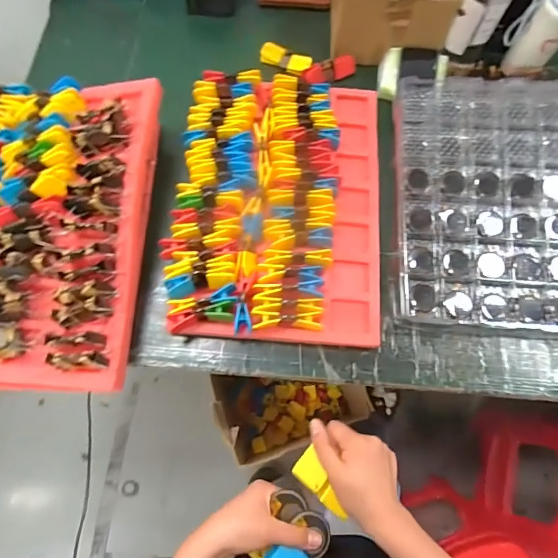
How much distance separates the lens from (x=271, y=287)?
611 mm

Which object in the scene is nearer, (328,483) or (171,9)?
(328,483)

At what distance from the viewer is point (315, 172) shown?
688 millimetres

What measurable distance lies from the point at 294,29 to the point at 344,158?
1.316 ft

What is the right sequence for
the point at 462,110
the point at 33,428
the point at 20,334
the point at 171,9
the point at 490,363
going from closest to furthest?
1. the point at 20,334
2. the point at 490,363
3. the point at 462,110
4. the point at 171,9
5. the point at 33,428

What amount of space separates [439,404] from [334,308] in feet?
2.84

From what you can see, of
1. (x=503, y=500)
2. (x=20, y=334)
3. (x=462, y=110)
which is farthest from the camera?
(x=503, y=500)

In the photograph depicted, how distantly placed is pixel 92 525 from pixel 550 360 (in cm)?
128.5

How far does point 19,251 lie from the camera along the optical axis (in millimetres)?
589

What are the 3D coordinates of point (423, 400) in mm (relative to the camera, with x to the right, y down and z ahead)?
(476, 399, 1328)

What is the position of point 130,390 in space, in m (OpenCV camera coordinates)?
(-0.487, 0.366, 1.319)

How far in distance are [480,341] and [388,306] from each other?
155 millimetres

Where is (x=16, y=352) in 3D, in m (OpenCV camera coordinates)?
(-0.373, 0.105, 0.572)

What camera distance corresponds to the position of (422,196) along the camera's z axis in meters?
0.69

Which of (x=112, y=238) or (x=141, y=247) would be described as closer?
(x=112, y=238)

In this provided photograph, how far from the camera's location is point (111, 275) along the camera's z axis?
1.918ft

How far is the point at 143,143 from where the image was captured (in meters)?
0.64

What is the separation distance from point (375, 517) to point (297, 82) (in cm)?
70.9

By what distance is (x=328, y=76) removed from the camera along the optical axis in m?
0.81

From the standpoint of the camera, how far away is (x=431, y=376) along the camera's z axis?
63.6 centimetres

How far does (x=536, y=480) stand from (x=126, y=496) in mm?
1287

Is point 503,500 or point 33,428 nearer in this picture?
point 503,500

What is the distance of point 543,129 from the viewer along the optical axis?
2.328ft
